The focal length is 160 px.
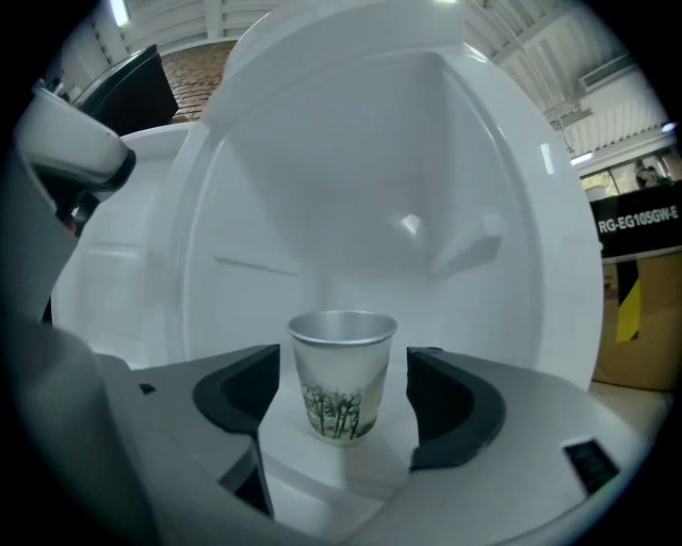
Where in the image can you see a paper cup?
(342, 375)

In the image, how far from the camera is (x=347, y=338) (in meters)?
0.10

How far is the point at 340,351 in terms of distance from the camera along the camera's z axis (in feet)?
0.20
